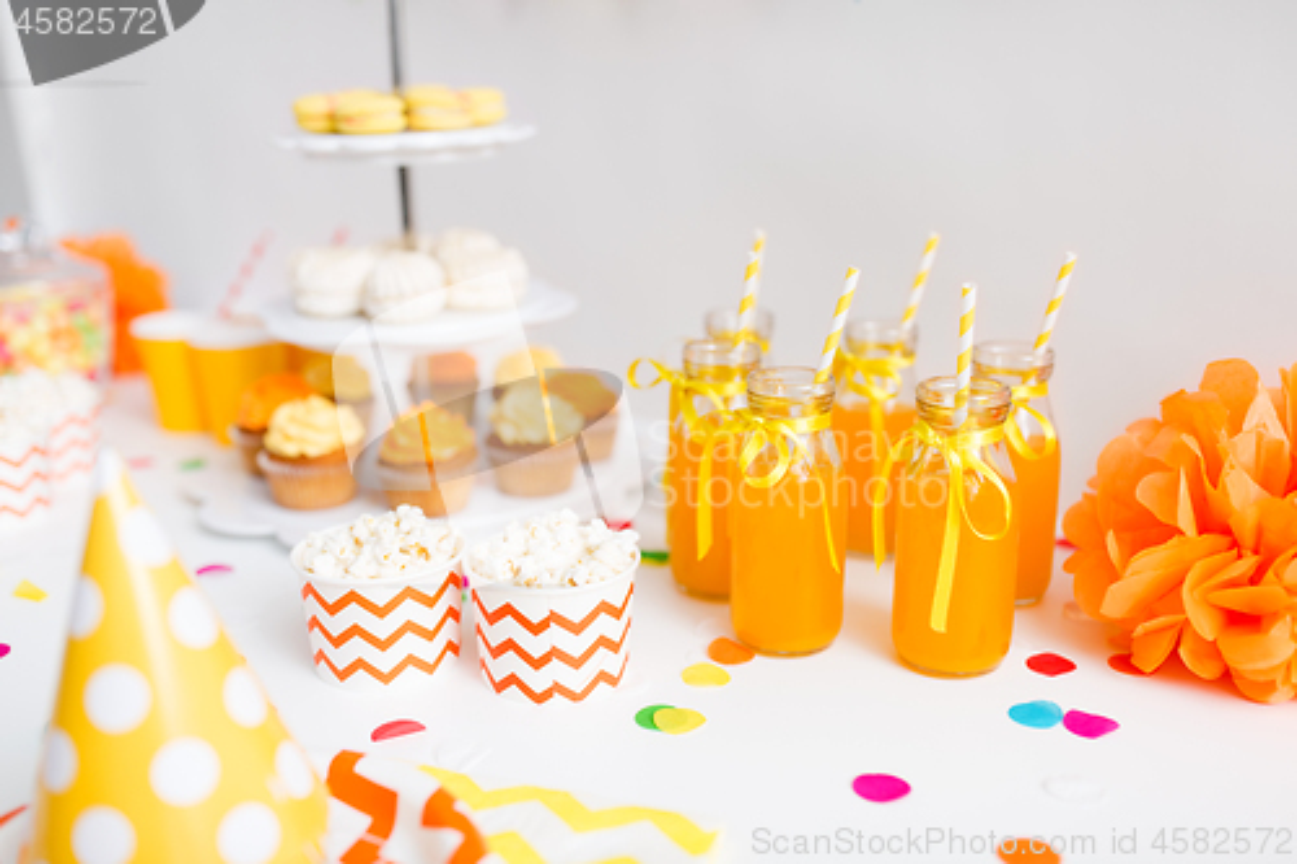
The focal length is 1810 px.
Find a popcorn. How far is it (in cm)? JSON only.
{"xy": [556, 553], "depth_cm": 84.1}
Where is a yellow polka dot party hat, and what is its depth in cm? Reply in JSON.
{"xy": [164, 722], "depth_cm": 65.0}
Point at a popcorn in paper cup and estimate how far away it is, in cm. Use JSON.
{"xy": [553, 608], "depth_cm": 82.3}
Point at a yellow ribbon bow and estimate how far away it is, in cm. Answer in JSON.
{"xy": [955, 499], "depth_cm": 81.9}
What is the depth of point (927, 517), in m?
0.836
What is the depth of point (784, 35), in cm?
105.8
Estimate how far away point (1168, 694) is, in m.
0.832
